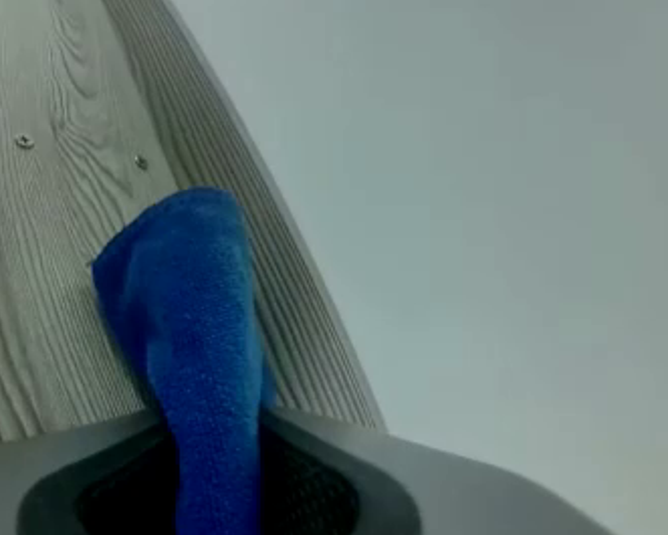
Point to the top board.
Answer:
(25,198)

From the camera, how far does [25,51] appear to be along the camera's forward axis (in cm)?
8.3

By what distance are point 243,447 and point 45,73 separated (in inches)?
7.71

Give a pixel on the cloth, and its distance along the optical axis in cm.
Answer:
[196,422], 7.3 cm

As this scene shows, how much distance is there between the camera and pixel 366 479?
6.4 centimetres

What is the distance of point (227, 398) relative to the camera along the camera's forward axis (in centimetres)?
7.8

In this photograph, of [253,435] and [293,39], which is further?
[293,39]

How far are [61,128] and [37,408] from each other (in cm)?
12.3

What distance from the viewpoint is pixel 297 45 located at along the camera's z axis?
0.513ft

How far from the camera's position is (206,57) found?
16.6 cm

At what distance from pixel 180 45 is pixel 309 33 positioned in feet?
0.277

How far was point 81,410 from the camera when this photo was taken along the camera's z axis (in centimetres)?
6.8

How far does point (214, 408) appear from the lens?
0.076 meters

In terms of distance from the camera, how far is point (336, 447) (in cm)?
7.3

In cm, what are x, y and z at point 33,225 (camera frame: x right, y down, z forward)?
(-10.4, -1.5, 7.2)

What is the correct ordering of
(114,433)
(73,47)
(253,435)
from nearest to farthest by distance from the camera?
(114,433) → (253,435) → (73,47)

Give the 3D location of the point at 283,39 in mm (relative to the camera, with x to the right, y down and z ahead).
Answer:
(-22, -136, 157)

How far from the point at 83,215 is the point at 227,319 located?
77 millimetres

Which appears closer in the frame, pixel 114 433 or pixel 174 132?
pixel 114 433
